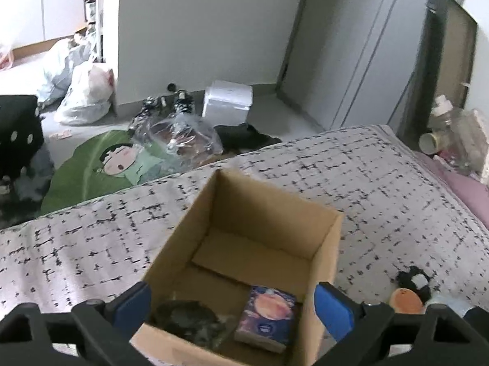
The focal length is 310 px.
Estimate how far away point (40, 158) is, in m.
1.035
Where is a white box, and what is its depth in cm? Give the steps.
Pixel: (227, 104)
Opposite edges: (203, 102), (250, 106)
Apparent span = sqrt((250 - 203)^2 + (106 - 102)^2) = 47 px
Actual span: about 20.7 cm
Depth = focal length * actual span / apparent span = 310 * 20.7 / 47 = 136.5 cm
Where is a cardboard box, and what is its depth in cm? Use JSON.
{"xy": [247, 233], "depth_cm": 39.7}
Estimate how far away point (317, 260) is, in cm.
35.5
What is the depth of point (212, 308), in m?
0.330
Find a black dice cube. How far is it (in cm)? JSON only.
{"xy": [1, 135], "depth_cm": 80.6}
